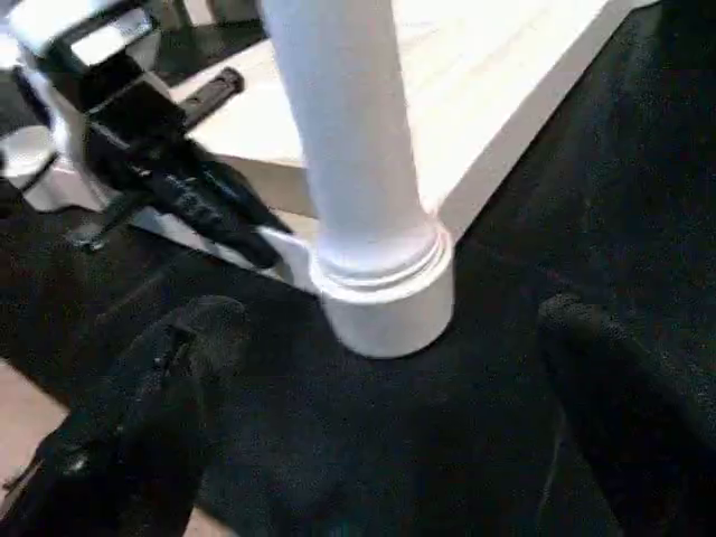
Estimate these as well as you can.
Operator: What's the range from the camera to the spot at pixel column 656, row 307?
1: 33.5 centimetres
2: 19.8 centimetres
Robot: 2
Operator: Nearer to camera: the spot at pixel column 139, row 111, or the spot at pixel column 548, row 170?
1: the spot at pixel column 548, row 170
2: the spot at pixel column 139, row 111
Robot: 2
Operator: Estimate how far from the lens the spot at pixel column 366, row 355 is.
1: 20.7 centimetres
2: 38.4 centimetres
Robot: 1
